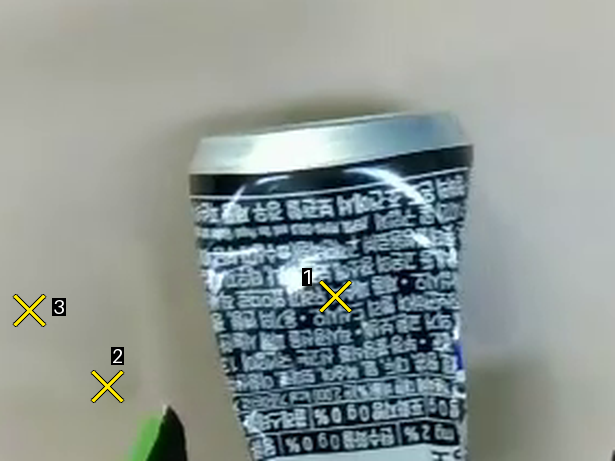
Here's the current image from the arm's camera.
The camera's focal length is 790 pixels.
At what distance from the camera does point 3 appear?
Estimated at 16.3cm.
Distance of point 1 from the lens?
Estimated at 12.1cm.
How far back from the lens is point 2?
Somewhere near 16.6cm.
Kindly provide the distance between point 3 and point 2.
~2.4cm
